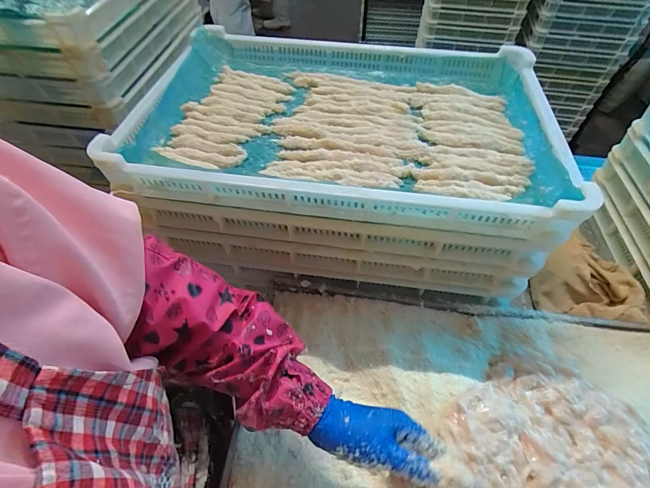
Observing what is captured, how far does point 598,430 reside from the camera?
0.431 m

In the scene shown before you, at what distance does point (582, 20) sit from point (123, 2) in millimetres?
1629

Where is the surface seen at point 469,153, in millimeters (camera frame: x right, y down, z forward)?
(201, -126, 494)

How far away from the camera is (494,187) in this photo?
1.475 ft

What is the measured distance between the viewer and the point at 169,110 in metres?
0.569

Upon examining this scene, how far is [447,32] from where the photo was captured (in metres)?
1.561

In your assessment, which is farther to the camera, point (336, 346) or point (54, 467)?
point (336, 346)

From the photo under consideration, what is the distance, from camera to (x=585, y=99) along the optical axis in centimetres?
165.9

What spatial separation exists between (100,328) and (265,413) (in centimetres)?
18.2

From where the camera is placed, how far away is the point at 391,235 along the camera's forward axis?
0.463m

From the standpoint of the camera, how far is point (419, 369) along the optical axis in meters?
0.500

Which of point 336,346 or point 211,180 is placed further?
point 336,346

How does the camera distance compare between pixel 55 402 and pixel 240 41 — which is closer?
pixel 55 402

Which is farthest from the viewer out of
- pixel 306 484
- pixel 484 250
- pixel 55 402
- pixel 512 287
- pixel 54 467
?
pixel 512 287

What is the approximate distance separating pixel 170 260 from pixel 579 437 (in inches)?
20.21

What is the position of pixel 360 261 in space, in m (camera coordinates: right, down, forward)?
(0.053, 0.026, 0.522)

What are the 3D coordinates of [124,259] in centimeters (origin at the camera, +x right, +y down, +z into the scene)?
(-15.6, 1.2, 27.8)

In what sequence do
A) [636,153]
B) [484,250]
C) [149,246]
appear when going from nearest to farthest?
1. [149,246]
2. [484,250]
3. [636,153]

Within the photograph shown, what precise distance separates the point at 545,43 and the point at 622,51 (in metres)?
0.303

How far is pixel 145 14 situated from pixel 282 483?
109.0 cm

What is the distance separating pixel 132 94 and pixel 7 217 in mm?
817

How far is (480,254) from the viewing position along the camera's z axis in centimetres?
46.8

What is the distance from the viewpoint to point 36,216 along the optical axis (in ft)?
0.673
